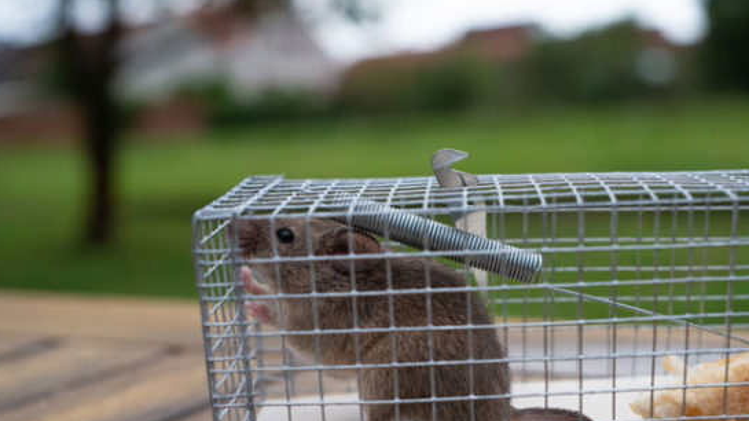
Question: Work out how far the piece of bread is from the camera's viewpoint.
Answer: Approximately 31.1 centimetres.

